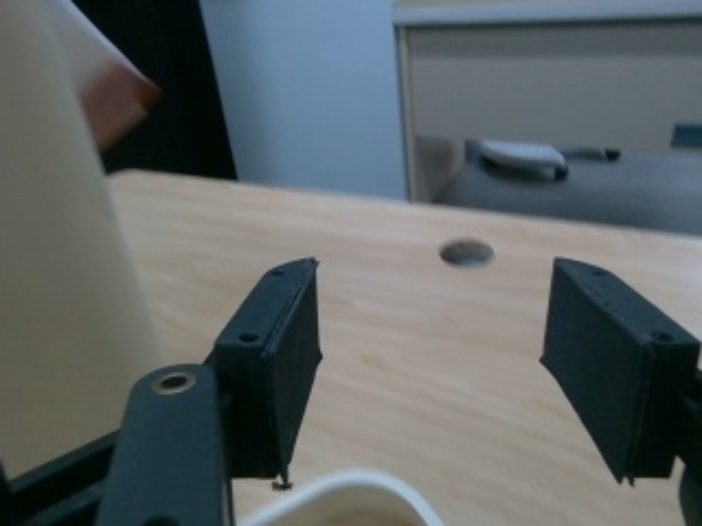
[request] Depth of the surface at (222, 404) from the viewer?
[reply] 69 mm.
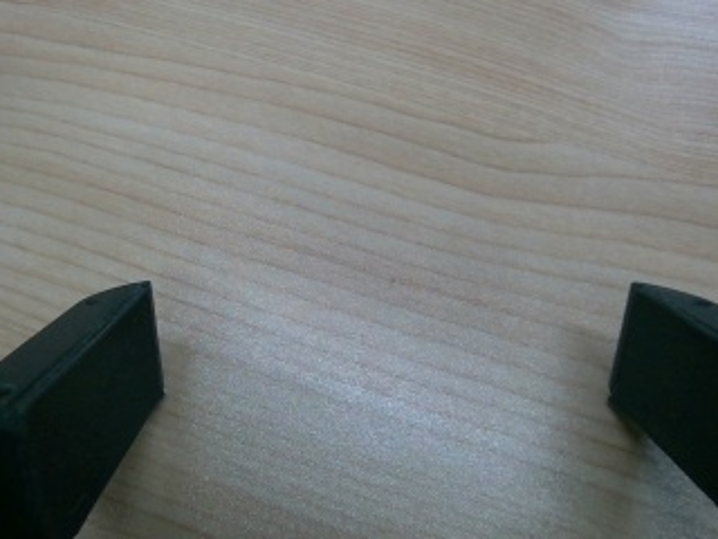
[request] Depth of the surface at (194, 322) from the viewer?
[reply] 105 mm.
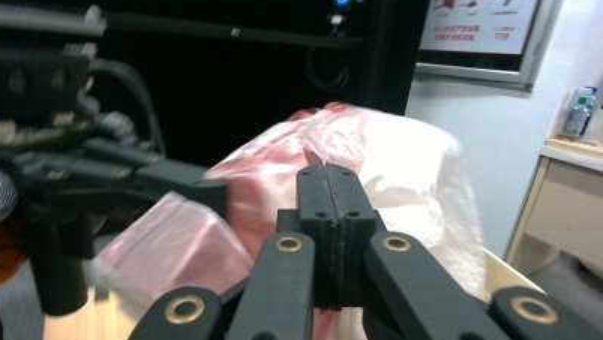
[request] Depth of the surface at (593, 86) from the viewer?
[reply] 1336 mm.
